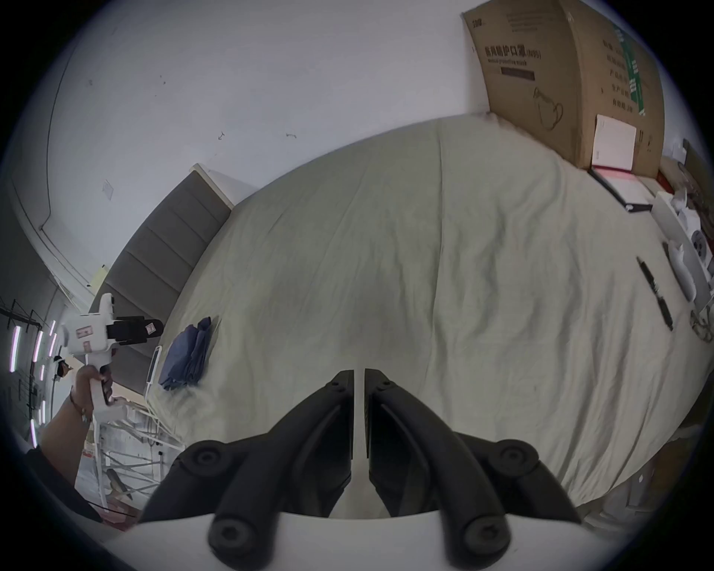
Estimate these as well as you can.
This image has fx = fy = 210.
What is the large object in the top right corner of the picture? A cardboard box
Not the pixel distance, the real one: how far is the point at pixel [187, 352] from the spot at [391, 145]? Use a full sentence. The distance from the point at pixel [187, 352] to the spot at [391, 145] is 873 mm.
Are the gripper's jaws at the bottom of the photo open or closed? The gripper is nearly closed, with just a narrow gap between its jaws.
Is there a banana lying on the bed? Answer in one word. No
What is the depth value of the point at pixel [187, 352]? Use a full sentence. The depth of the point at pixel [187, 352] is 382 mm.
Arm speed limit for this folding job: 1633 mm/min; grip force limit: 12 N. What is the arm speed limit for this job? 1633 mm/min
